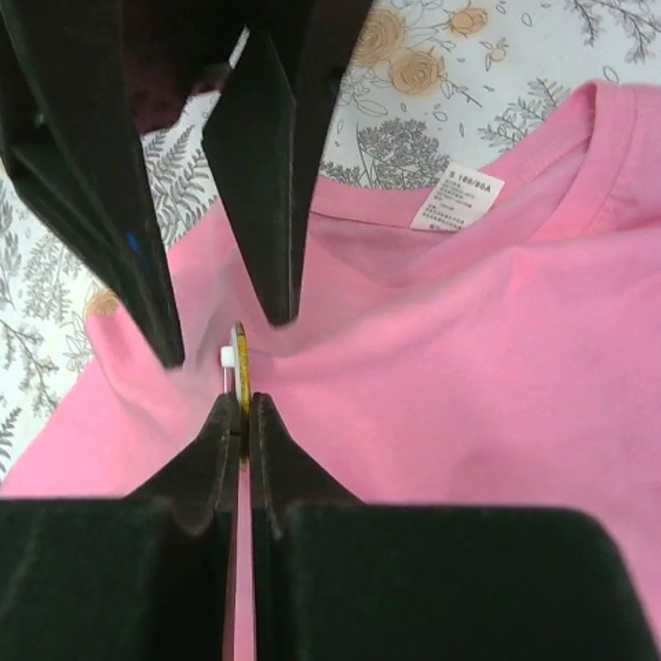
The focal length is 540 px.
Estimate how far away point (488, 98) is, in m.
0.290
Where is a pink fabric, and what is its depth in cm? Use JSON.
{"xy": [501, 361], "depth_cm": 25.5}
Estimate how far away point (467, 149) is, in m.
0.288
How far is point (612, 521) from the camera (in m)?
0.220
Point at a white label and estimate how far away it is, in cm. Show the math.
Pixel: (464, 193)
Opposite edges: (434, 189), (478, 218)
Span in the image = sqrt((478 - 434)^2 + (218 - 189)^2) = 53 px
Actual span ≈ 2.9 cm
Depth = focal length * actual span / span in the image = 540 * 2.9 / 53 = 29.5 cm
